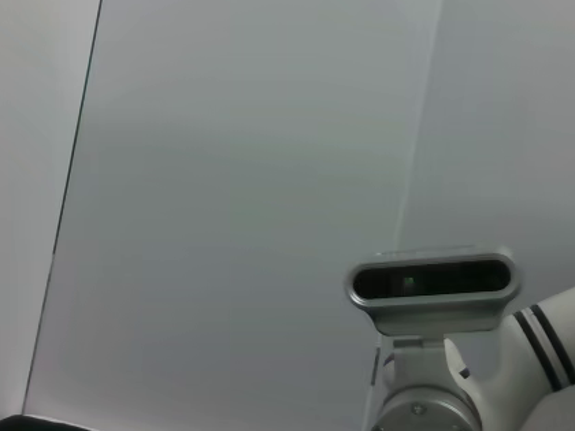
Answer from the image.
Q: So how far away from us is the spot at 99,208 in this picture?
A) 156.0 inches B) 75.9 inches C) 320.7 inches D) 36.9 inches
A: D)
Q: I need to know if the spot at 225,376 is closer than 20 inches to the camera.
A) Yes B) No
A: B)
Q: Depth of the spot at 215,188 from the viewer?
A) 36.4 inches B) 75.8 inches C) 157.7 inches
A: A)
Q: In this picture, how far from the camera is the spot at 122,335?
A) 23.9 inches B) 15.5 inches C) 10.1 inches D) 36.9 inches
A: D)
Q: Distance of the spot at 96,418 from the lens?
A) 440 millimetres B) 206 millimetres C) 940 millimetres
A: C)
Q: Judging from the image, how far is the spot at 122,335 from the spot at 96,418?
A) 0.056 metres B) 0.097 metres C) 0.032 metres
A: B)
